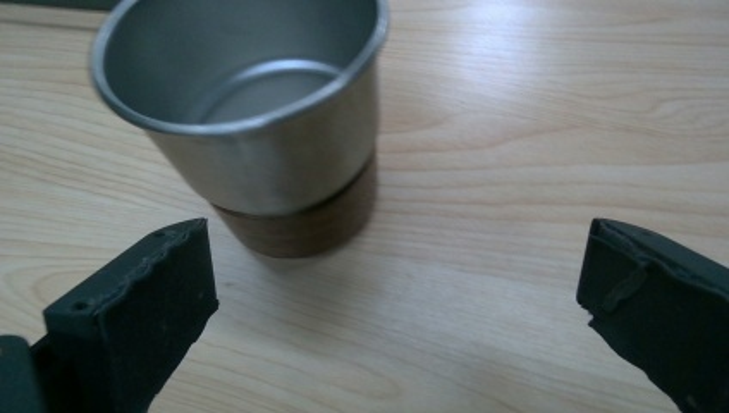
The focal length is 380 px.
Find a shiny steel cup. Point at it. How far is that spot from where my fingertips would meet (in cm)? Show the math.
Where the fingertips would meet: pixel (393, 228), depth ≈ 11.2 cm
Shiny steel cup: pixel (239, 76), depth ≈ 14.7 cm
Ahead = object depth - fingertip depth = 14.7 - 11.2 = 3.5 cm
Right of the fingertips ≈ -5.8 cm
Down from the fingertips ≈ -5.8 cm
Straight-line distance = √(ahead² + right² + down²) = √(3.5² + (-5.8)² + (-5.8)²) = 8.9 cm
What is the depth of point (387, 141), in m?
0.184
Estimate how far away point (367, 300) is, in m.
0.144
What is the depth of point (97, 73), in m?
0.095
